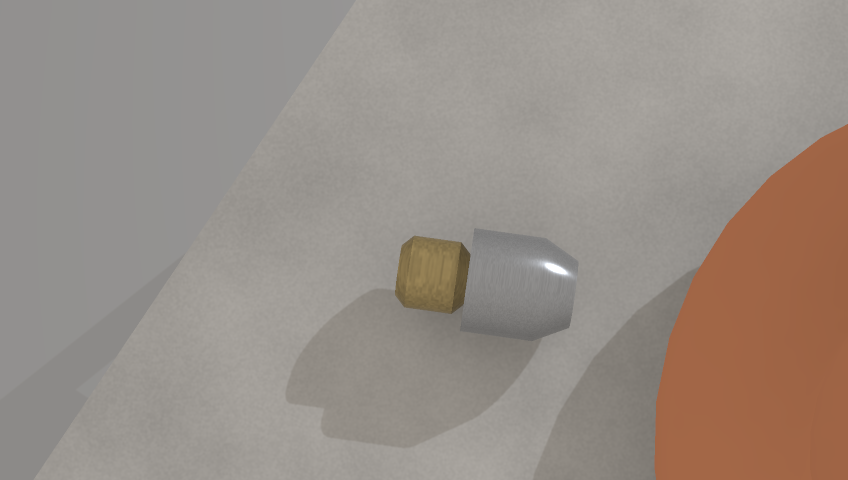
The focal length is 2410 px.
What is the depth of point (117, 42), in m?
0.802
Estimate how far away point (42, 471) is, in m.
0.489
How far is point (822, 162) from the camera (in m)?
0.483
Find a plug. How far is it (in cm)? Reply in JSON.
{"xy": [491, 283], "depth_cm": 47.5}
